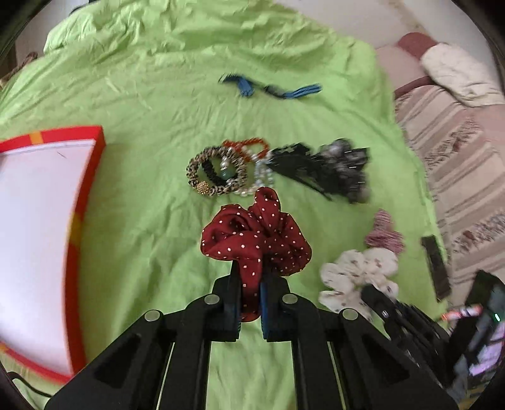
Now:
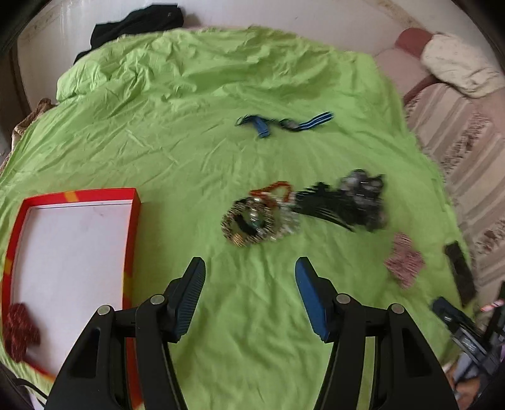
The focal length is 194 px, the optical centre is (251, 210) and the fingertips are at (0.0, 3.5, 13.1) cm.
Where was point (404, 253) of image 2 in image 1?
[386, 231]
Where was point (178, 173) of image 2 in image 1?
[149, 119]
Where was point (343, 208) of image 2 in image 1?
[323, 175]
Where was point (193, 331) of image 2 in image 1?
[142, 291]
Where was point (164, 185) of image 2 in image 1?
[133, 129]
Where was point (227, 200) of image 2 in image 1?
[198, 149]
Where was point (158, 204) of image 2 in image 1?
[123, 147]
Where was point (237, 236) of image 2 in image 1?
[203, 184]
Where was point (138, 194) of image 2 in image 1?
[103, 134]
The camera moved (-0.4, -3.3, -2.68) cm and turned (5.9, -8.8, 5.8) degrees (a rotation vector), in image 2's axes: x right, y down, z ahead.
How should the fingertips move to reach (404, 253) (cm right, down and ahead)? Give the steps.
Same point in image 1: (386, 231)
Lens distortion: too large to triangulate
Depth: about 20.8 cm
Right of the camera: about 21.9 cm
Down from the camera: about 6.1 cm
Offset = (right, down, depth) - fingertips = (21.9, 6.1, 20.8) - (0.0, 3.5, 13.1) = (21.9, 2.6, 7.7) cm
Would the fingertips close on that exact spot? no
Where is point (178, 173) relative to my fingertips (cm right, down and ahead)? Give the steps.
Same point in image 1: (149, 119)
Lens distortion: too large to triangulate
Depth: about 27.5 cm
Right of the camera: about -10.9 cm
Down from the camera: about -5.6 cm
Offset = (right, down, depth) - fingertips = (-10.9, -5.6, 27.5) - (0.0, 3.5, 13.1) = (-10.9, -9.1, 14.4) cm
Would the fingertips close on that exact spot? no
